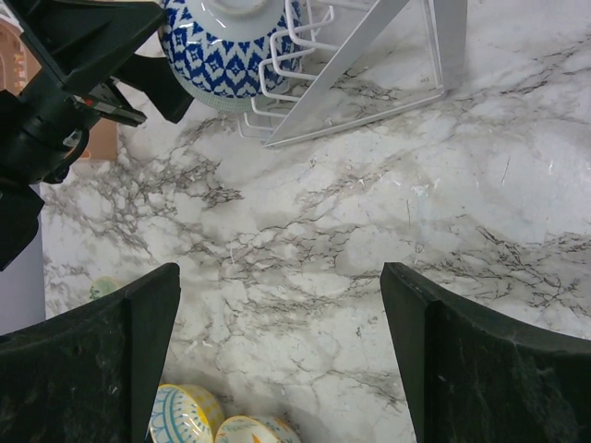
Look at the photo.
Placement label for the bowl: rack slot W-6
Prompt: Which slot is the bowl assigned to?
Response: The bowl is assigned to rack slot W-6.

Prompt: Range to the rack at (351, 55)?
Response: The camera sees the rack at (351, 55) at a depth of 20.2 centimeters.

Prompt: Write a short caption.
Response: A black gripper meets a patterned bowl at a white rack on a marbled countertop.

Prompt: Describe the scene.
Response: A black gripper at the upper left is at a bowl with a blue and white pattern, beside a white rack on a marble-look surface. Two cups or bowls with yellow on them are partly visible at the bottom edge. Two dark gripper fingers reach in from the lower left and lower right.

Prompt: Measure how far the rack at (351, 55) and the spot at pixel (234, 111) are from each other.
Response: The real-world distance between the rack at (351, 55) and the spot at pixel (234, 111) is approximately 14.1 centimeters.

